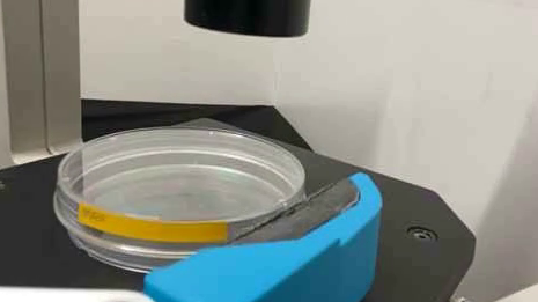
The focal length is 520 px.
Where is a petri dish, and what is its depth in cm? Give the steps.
Location: (172, 190)
Endpoints: (62, 225), (285, 148)
Apparent size = √((285 - 62)² + (225 - 148)²) = 236 px
Physical size ≈ 9.6 cm
Distance = focal length · physical size / apparent size = 520 · 9.6 / 236 = 21.2 cm
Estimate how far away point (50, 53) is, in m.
0.261
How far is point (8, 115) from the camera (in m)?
0.252
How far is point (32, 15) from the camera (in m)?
0.249
